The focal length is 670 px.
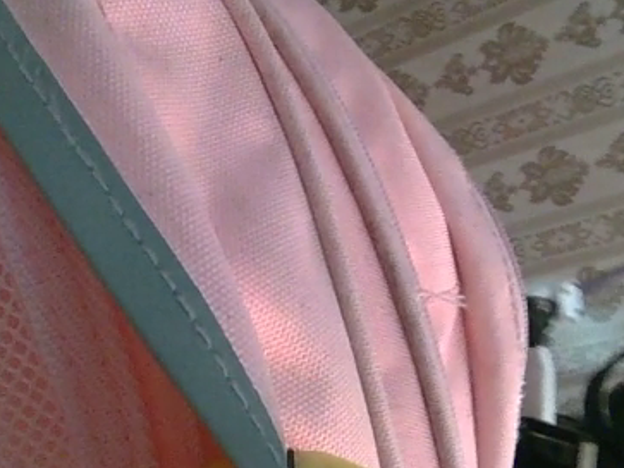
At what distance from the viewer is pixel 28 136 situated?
0.257 ft

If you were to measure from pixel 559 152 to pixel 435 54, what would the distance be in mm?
175

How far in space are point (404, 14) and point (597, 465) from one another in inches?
22.20

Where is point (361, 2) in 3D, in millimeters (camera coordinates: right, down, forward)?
(57, -271, 789)

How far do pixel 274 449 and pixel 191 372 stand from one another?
0.041ft

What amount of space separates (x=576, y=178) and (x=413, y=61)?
22.4cm

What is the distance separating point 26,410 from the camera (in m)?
0.100

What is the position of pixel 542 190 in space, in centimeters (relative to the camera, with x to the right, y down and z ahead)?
(25.6, -4.9, 76.4)

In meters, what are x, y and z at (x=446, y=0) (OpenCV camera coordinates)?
(0.148, -0.259, 0.755)

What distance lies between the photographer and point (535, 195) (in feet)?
2.521

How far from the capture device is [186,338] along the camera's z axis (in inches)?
2.93

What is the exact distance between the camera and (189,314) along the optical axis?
0.247ft

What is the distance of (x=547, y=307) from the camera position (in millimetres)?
316

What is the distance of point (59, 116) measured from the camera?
80 mm

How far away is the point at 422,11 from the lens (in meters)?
0.766

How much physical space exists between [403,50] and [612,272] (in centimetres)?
34.2

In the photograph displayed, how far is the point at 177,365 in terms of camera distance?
0.074 metres
